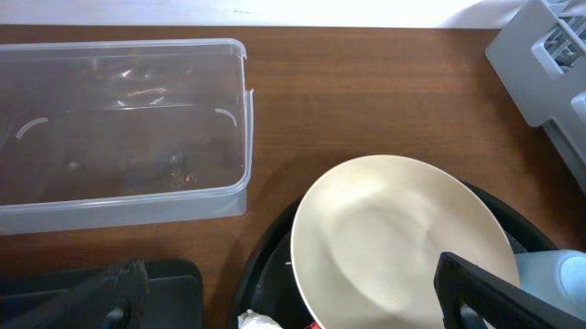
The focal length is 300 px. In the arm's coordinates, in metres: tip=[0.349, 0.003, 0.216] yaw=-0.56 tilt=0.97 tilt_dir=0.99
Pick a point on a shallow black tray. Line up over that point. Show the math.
Shallow black tray: pixel (267, 292)
Spot straight below the gripper: (283, 312)
Gap right in the image ≈ -0.017 m
Gap up in the image ≈ 0.018 m
Image right, in the arm's axes = (cos(yaw), sin(yaw)) = (cos(-0.56), sin(-0.56)) = (0.847, -0.531)
Image up, in the arm's axes = (-sin(yaw), cos(yaw)) = (0.531, 0.847)
Move = gap right · image right + gap up · image up = -0.017 · (0.847, -0.531) + 0.018 · (0.531, 0.847) = (-0.005, 0.024) m
Target = tip + move = (0.349, 0.003) + (-0.005, 0.024) = (0.344, 0.027) m
Distance to move = √((-0.005)² + 0.024²) = 0.025 m
Lined up before the move (within 0.02 m)? 0.025 ≥ 0.02, so no
